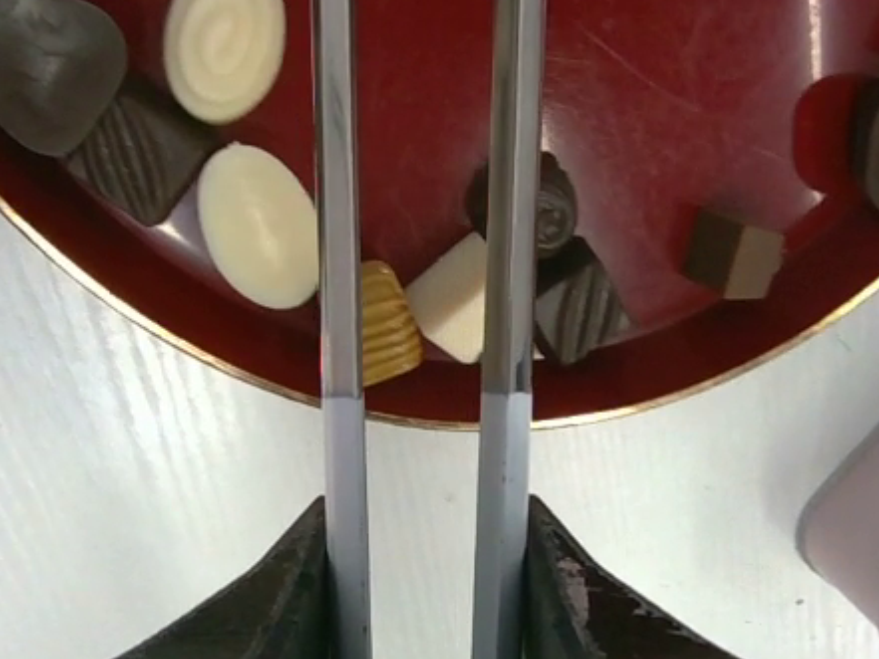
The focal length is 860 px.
the red plate seen at column 698, row 42 distance (gripper tips): 15.0 centimeters
